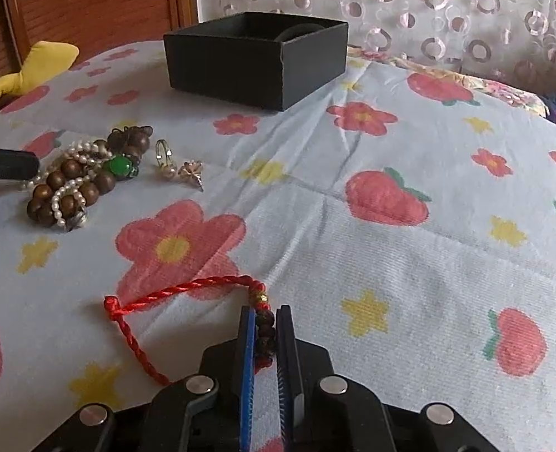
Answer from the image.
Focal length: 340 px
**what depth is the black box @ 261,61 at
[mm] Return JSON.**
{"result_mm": 234}

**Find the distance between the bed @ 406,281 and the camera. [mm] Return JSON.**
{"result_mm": 146}

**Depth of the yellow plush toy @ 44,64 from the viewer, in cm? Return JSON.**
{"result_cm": 56}

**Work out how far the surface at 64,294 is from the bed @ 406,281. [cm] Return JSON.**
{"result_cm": 16}

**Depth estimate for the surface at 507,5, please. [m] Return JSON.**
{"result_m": 1.31}

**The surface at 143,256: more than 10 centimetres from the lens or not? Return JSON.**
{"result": true}

